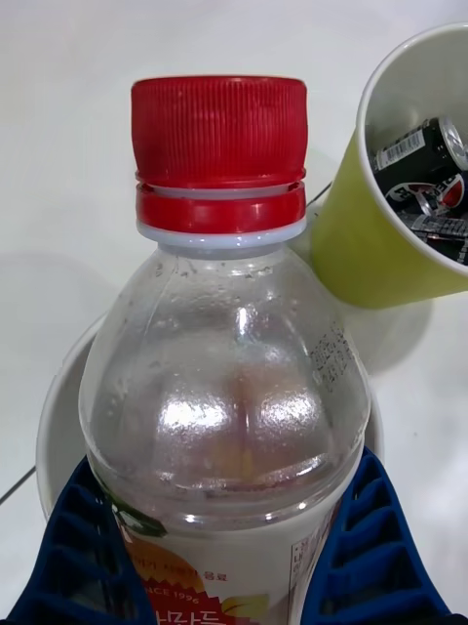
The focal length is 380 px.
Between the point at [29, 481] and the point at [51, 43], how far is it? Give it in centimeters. 56.0
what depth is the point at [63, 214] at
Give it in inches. 18.8
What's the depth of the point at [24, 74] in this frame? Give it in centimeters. 50.2
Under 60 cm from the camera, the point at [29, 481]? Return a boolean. True
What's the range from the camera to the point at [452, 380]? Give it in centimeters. 47.7
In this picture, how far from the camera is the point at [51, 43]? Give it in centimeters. 51.3
